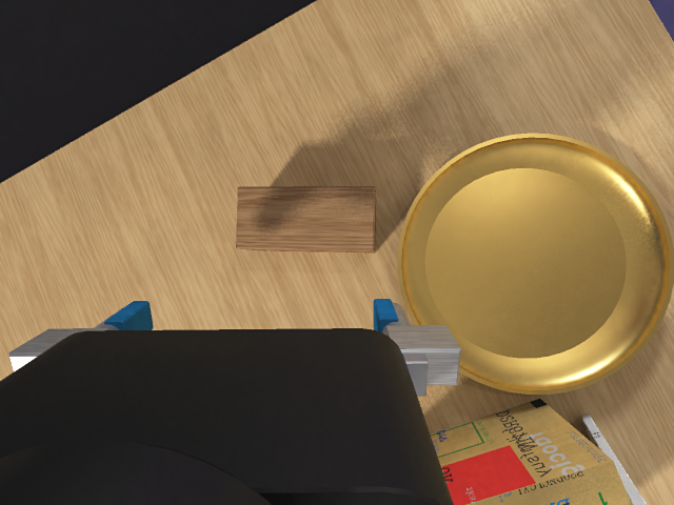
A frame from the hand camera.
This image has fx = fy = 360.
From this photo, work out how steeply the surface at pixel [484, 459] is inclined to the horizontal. 90 degrees.
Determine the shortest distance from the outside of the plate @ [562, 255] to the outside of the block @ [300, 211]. 0.015 m.
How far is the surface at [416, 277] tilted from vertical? 66 degrees.
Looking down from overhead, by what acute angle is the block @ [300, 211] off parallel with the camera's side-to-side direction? 1 degree.
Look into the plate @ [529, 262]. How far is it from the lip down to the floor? 0.012 m.
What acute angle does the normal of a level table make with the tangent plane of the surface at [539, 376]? 60 degrees.
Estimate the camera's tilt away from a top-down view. 7 degrees.
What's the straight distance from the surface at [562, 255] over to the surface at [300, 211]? 0.173 m.
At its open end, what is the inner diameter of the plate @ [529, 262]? 0.159 m.
